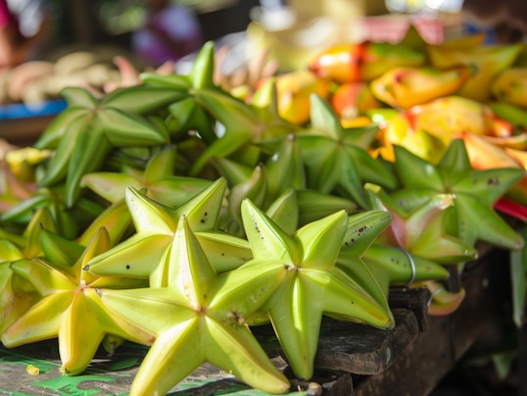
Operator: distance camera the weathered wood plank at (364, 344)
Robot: 27.4 inches
